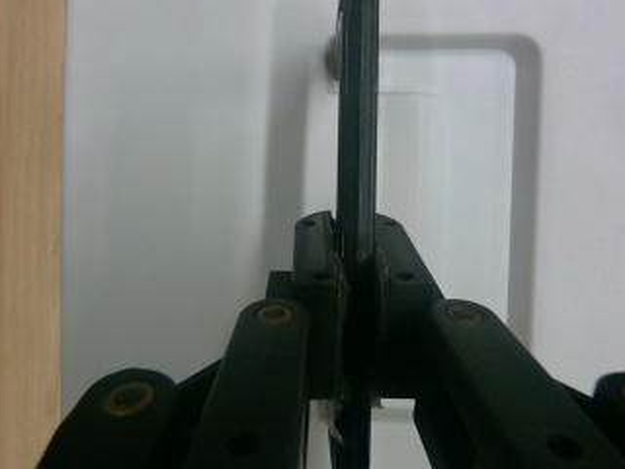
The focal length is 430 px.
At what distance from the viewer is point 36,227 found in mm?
303

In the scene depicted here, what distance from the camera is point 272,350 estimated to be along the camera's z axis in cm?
6.6

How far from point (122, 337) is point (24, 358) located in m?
0.093

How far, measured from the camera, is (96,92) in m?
0.255

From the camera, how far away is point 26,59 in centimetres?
30.3

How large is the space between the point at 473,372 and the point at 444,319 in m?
0.013

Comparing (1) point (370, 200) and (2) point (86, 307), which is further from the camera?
(2) point (86, 307)

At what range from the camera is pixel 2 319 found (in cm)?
30.3

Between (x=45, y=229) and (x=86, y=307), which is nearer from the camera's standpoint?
(x=86, y=307)

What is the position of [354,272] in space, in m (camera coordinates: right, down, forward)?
(0.009, 0.008, 0.091)

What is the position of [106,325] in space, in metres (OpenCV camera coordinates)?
(-0.135, 0.059, 0.274)

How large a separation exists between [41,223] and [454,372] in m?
0.325

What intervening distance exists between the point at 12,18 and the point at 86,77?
0.369ft

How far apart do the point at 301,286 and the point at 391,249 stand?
0.080 feet

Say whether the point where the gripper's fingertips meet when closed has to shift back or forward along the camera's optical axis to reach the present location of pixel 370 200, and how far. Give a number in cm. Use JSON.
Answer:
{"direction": "back", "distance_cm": 2.3}

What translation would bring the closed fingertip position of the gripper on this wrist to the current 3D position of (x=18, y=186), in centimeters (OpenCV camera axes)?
(-22.2, -4.3, 18.9)

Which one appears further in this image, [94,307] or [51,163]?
[51,163]

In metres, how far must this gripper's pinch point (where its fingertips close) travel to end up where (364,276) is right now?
0.023

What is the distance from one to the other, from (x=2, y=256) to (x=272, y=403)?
0.331m

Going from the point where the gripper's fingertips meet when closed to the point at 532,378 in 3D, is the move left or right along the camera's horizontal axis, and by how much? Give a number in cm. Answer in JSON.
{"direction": "right", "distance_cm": 2.4}

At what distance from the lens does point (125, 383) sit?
6.1 centimetres

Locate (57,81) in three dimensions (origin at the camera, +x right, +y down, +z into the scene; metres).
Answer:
(-0.186, -0.112, 0.304)

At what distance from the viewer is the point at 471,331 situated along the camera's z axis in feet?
0.231

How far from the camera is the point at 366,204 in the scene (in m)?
0.090

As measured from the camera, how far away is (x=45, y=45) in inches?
11.95

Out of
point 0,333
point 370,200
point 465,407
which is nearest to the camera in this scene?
point 465,407

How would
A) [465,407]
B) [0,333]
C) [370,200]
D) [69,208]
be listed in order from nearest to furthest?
[465,407] < [370,200] < [69,208] < [0,333]
